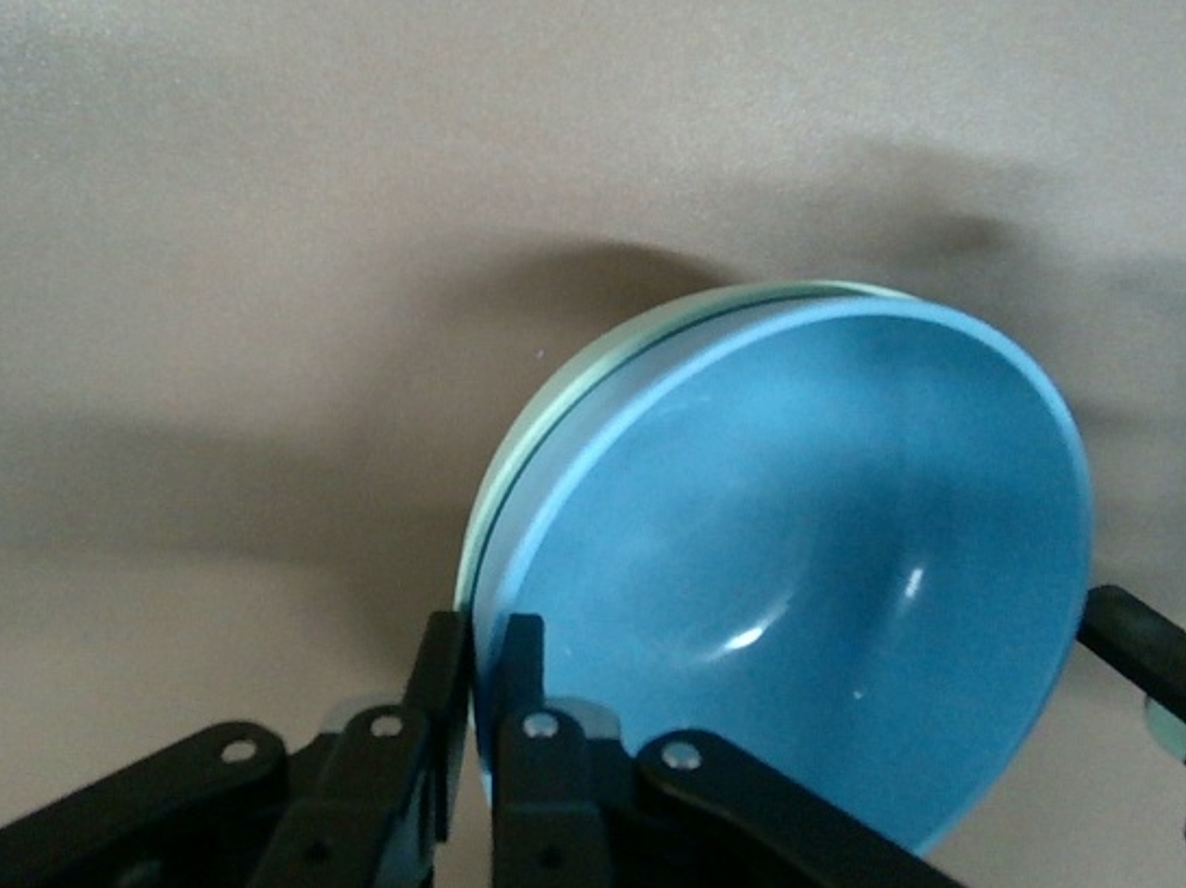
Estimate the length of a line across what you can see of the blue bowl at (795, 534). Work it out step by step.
Actual span ≈ 13.0 cm
Edges: (487, 478), (1080, 611)
Span in the image = √((1080 - 487)² + (611 - 478)²) = 608 px
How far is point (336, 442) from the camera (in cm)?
20.7
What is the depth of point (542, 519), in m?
0.15
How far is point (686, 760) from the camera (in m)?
0.11
